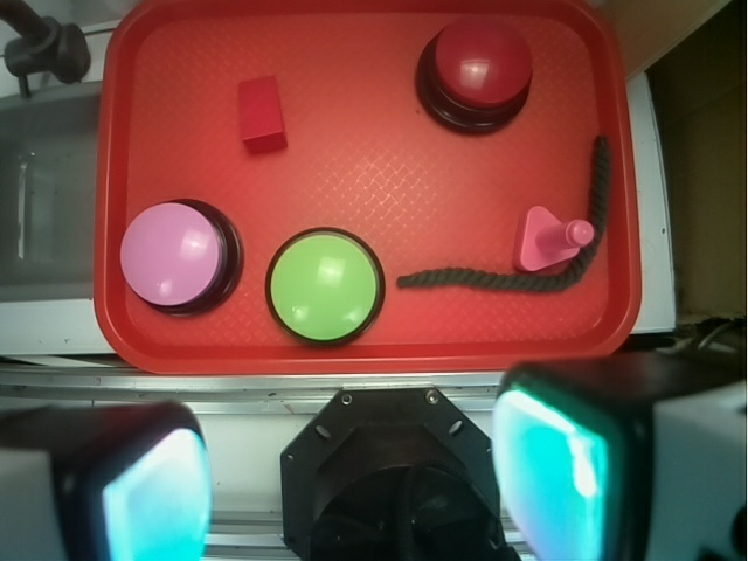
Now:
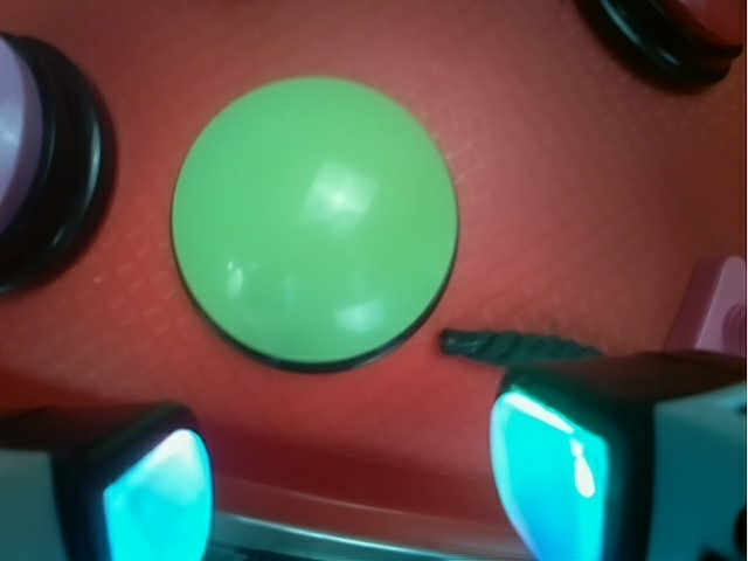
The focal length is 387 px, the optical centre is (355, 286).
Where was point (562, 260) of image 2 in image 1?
[445, 233]
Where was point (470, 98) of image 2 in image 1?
[384, 175]
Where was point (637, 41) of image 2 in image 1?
[460, 124]
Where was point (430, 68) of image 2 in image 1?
[363, 167]
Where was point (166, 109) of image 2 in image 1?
[259, 217]
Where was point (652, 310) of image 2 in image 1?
[499, 244]
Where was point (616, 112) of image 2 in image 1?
[456, 157]
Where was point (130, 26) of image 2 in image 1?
[231, 185]
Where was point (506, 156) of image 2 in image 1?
[407, 195]
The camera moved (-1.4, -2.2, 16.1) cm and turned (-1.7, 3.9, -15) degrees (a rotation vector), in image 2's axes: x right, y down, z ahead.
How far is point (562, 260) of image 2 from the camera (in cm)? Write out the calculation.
In image 1: (445, 233)
Lens distortion: small
With the camera's turn undone = (445, 233) rotated by (1.7, -3.9, 15) degrees = (430, 244)
Disparity in x = 430 - 562 = -132 px
Pixels from centre = 430 - 355 = 75 px
Depth = (focal length · move right - pixels from centre · move ahead) / disparity = (387 · (-1.4) - 75 · 16.1) / (-132) = (-541.8 - 1207.5) / (-132) = -1749.3 / (-132) = 13.3 cm
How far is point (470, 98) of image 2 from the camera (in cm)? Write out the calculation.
In image 1: (384, 175)
Lens distortion: small
With the camera's turn undone = (384, 175) rotated by (1.7, -3.9, 15) degrees = (387, 171)
Disparity in x = 387 - 470 = -83 px
Pixels from centre = 387 - 355 = 32 px
Depth = (focal length · move right - pixels from centre · move ahead) / disparity = (387 · (-1.4) - 32 · 16.1) / (-83) = (-541.8 - 515.2) / (-83) = -1057 / (-83) = 12.7 cm
